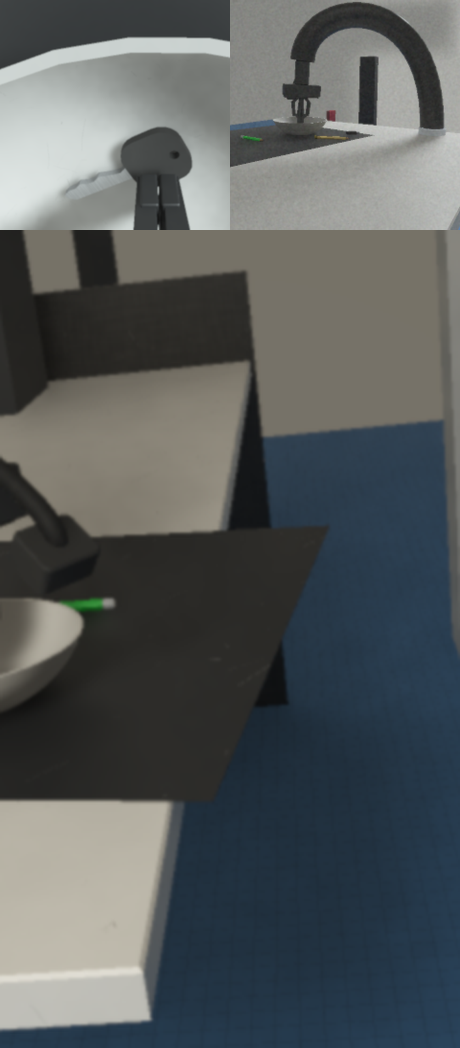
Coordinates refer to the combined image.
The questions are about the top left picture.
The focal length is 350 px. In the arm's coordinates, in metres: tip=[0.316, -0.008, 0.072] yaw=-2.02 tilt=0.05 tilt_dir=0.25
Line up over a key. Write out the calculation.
Key: at (141, 160)
Where the gripper would land: (157, 186)
Gap right in the picture: about -0.006 m
Gap up in the picture: about 0.014 m
Picture right, in the arm's axes = (cos(yaw), sin(yaw)) = (cos(-2.02), sin(-2.02)) = (-0.434, -0.901)
Picture up, in the arm's axes = (-sin(yaw), cos(yaw)) = (0.901, -0.434)
Move = gap right * picture right + gap up * picture up = -0.006 * (-0.434, -0.901) + 0.014 * (0.901, -0.434) = (0.015, -0.001) m
Target = tip + move = (0.316, -0.008) + (0.015, -0.001) = (0.331, -0.009) m
Distance to move = sqrt(0.015^2 + (-0.001)^2) = 0.015 m
Lined up to begin with (within 0.02 m)? 0.015 < 0.02, so yes
